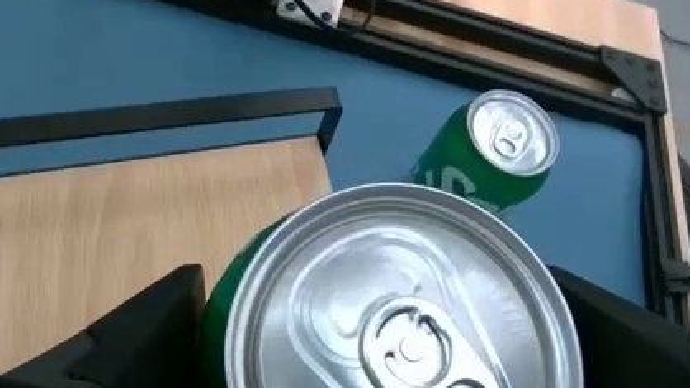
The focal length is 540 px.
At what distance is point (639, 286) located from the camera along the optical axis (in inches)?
16.29

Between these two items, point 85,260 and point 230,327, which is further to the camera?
point 85,260

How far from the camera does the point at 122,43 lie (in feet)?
1.36

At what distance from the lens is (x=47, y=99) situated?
0.38m

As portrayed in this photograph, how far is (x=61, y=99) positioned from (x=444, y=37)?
325 millimetres

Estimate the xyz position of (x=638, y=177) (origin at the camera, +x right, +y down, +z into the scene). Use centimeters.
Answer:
(25.1, -1.4, 46.8)

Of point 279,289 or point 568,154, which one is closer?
point 279,289

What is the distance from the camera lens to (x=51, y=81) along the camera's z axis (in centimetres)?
38.5

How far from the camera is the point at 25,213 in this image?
0.628 feet

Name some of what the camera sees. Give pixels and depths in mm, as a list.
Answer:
- green can (392,347): 84 mm

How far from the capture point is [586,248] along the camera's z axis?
0.42 meters

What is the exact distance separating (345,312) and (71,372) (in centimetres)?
4.1

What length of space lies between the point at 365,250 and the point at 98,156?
5.95 inches

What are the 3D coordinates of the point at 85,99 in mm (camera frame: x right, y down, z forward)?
(-192, -69, 385)

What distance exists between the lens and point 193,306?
0.301 feet

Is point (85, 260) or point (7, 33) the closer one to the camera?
point (85, 260)

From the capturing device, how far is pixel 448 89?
0.47m

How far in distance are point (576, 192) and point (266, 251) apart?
1.349 feet
